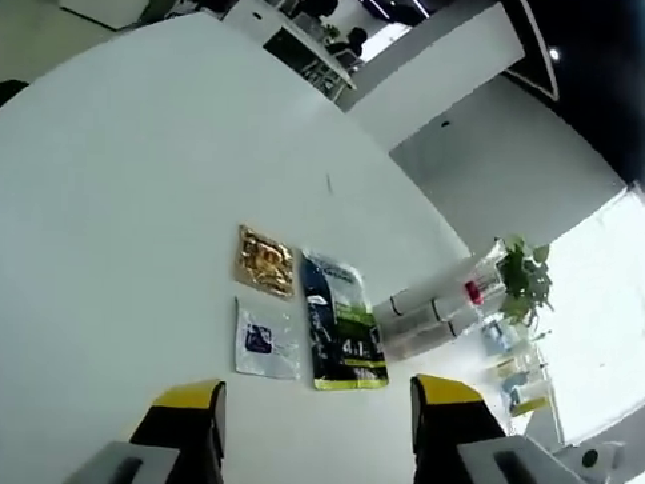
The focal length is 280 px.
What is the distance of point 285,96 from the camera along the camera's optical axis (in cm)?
58.3

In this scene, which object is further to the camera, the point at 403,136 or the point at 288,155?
the point at 403,136

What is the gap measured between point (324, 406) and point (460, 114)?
3.775 m

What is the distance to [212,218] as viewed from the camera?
0.242 m

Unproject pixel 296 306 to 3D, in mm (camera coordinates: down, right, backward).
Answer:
(61, -25, -263)

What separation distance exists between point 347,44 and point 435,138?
1570 millimetres

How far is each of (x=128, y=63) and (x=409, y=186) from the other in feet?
3.377

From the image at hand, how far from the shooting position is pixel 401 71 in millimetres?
2169

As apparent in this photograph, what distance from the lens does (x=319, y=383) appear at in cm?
22.5

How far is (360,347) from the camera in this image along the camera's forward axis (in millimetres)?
291

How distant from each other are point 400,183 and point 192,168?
0.831m

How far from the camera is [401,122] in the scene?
8.560 ft

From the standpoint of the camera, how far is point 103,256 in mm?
147

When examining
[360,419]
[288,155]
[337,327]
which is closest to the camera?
[360,419]

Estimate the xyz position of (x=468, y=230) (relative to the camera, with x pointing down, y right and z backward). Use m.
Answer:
(-0.131, 1.470, -2.569)

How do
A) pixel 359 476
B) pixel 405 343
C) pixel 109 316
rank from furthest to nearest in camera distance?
pixel 405 343
pixel 359 476
pixel 109 316

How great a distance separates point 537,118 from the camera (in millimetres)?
2258

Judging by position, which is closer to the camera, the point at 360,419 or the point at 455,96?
the point at 360,419

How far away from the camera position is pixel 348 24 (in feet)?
16.048

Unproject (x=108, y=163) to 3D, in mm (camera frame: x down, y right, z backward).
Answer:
(-68, -178, -179)

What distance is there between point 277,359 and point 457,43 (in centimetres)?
286.6

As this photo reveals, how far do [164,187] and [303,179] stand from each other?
229 mm
